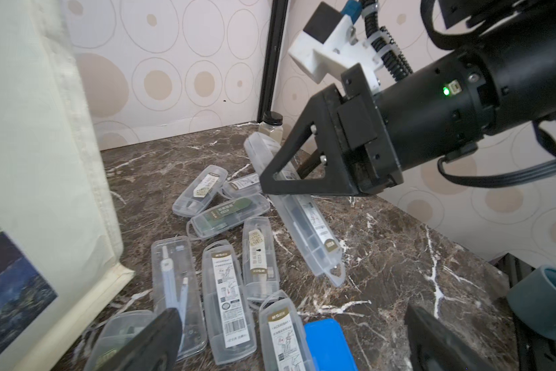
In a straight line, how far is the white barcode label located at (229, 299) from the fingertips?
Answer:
roughly 18.4 cm
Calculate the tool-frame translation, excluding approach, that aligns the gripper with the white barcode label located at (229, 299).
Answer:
left: 7.1 cm; down: 12.7 cm
